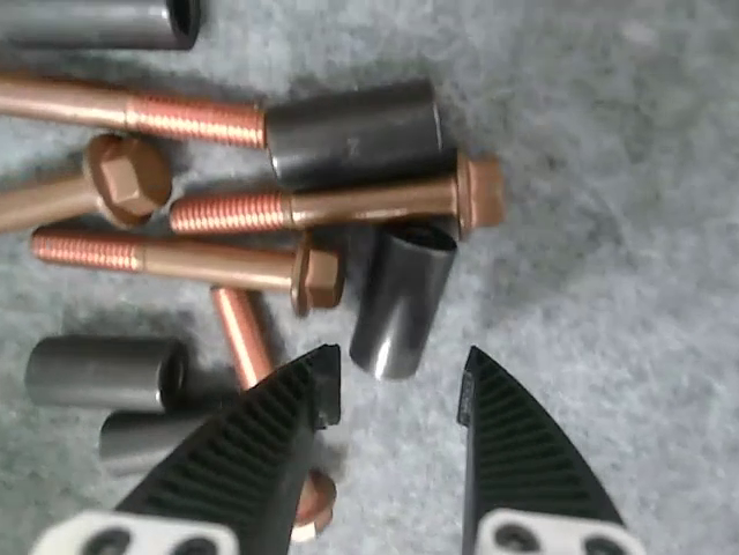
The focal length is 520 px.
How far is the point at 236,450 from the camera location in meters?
0.095

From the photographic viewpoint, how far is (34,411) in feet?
0.511

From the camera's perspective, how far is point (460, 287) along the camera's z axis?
0.136 m

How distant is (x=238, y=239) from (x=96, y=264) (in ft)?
0.116

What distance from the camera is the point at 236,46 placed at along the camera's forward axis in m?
0.116

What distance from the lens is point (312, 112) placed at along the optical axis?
110 millimetres

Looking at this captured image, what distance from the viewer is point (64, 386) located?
13.7cm

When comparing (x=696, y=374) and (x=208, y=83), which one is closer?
(x=208, y=83)

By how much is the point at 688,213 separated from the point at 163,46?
12.6 centimetres

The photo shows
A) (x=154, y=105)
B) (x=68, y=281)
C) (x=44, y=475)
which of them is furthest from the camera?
(x=44, y=475)

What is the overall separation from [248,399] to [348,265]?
0.043 metres

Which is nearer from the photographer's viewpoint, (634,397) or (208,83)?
(208,83)

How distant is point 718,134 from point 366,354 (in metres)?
0.095

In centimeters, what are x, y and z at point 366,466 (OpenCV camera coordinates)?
(0.1, 6.0, 16.0)

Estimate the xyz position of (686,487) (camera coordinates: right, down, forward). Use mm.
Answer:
(97, 65, 158)

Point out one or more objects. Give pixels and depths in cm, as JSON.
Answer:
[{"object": "bolts", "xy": [335, 207], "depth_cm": 12.0}]

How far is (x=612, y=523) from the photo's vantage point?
7.7 centimetres

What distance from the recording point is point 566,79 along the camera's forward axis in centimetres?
11.6
